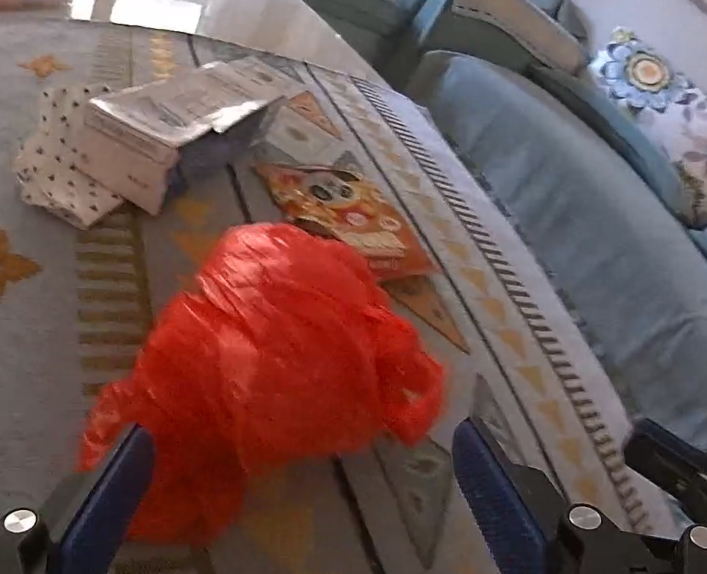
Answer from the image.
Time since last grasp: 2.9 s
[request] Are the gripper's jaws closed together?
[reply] No, they're apart.
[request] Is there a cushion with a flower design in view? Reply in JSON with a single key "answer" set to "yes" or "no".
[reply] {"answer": "yes"}
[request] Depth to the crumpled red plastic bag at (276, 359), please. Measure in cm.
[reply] Approximately 12.3 centimetres.
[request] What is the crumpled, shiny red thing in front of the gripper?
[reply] A red plastic bag
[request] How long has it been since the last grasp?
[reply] It has been 2.9 seconds since the last grasp.
